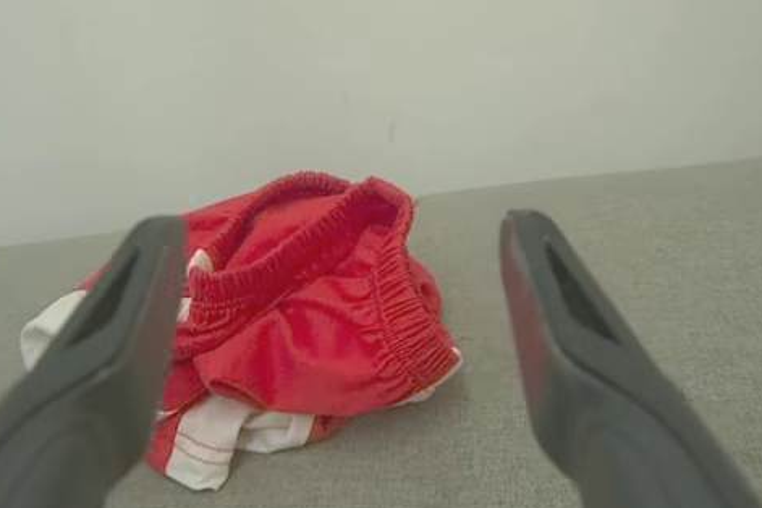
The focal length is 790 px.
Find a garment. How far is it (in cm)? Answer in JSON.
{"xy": [316, 347], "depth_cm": 30.2}
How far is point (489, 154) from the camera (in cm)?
68.1
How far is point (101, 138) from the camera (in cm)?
74.5
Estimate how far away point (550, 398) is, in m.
0.09
